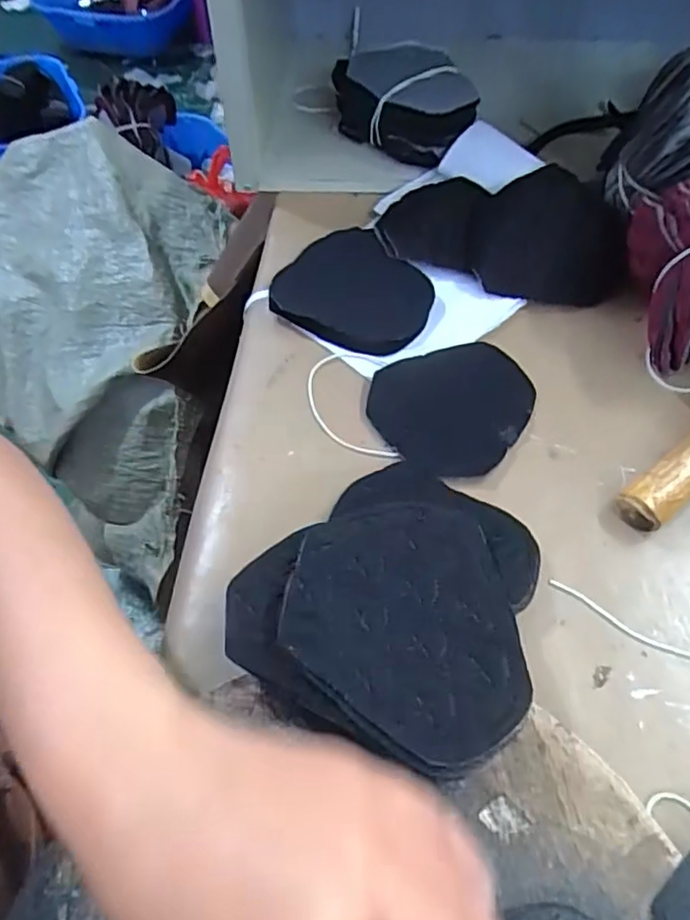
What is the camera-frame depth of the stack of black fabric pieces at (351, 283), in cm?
44.2
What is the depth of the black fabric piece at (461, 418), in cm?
37.7
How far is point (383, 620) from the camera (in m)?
0.271
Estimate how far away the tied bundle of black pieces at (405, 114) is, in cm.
52.9
